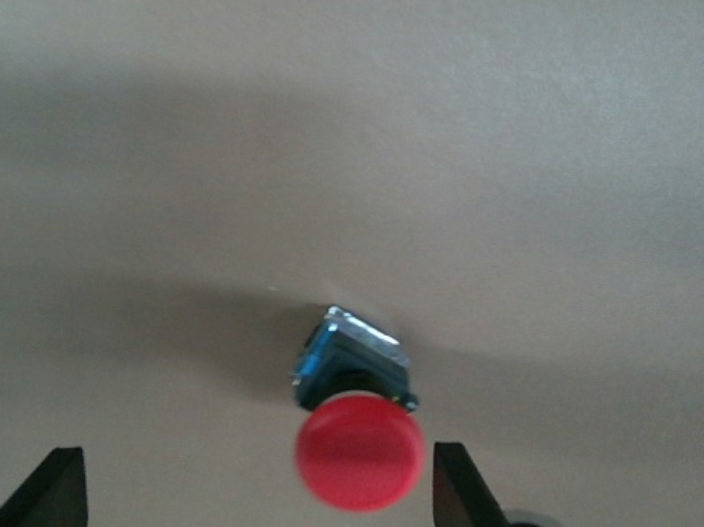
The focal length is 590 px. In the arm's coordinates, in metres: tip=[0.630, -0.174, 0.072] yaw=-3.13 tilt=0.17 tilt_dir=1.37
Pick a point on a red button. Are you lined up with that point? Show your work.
Red button: at (358, 445)
Where the gripper would land: (281, 338)
Error right in the picture ≈ 0.027 m
Error up in the picture ≈ -0.001 m
Picture right, in the arm's axes = (cos(yaw), sin(yaw)) = (cos(-3.13), sin(-3.13)) = (-1.000, -0.012)
Picture up, in the arm's axes = (-sin(yaw), cos(yaw)) = (0.012, -1.000)
Move = error right * picture right + error up * picture up = 0.027 * (-1.000, -0.012) + (-0.001) * (0.012, -1.000) = (-0.027, 0.001) m
Goal = tip + move = (0.630, -0.174) + (-0.027, 0.001) = (0.603, -0.173) m
Length of the move = sqrt((-0.027)^2 + 0.001^2) = 0.027 m
Lined up (within 0.02 m)? 0.027 >= 0.02, so no
